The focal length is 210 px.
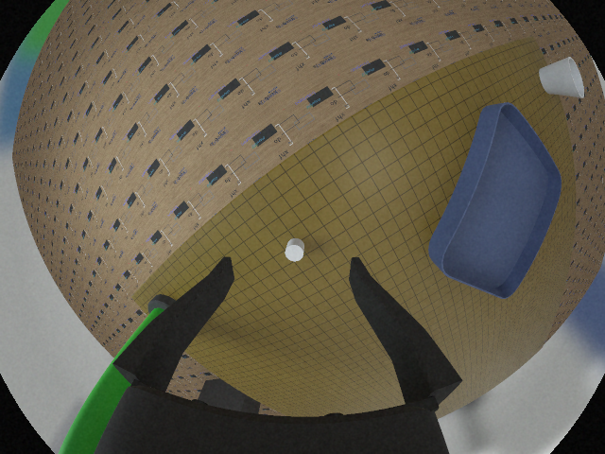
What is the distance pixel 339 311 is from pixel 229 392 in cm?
184.4

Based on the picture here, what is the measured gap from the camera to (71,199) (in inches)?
40.76

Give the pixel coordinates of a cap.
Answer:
(295, 250)

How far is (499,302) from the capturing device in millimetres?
256

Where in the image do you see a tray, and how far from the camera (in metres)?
(498, 205), 0.197 metres

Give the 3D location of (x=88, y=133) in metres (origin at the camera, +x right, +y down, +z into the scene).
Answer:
(-1.588, -0.691, 0.844)

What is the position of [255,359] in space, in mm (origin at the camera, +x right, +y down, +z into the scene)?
(-85, 242, 321)

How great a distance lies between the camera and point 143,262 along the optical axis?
3.774 ft

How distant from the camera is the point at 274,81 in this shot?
0.765 metres

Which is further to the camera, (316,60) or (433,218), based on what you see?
(316,60)

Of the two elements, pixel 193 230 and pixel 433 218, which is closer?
pixel 433 218

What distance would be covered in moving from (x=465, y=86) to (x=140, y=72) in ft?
4.879

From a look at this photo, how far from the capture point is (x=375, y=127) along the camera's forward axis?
7.37 inches

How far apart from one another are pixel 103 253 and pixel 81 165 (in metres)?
0.753

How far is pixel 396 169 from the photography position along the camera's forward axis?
0.657 ft

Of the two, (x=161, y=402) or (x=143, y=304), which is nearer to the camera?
(x=161, y=402)

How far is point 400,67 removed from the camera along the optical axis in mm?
693

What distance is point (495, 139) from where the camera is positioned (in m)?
0.169

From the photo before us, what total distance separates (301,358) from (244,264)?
203mm
